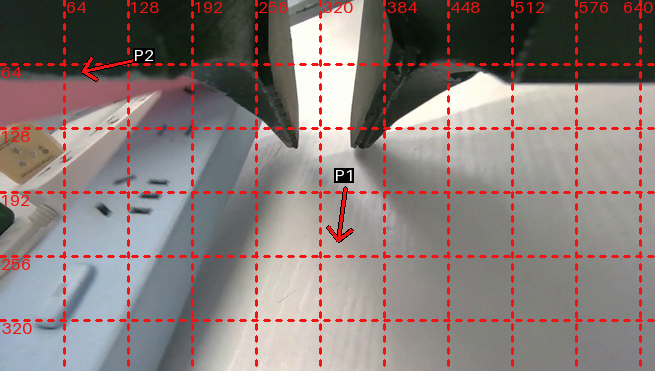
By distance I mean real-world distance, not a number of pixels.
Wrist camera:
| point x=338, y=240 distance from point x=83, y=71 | 94 millimeters |
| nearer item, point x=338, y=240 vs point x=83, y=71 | point x=83, y=71 |
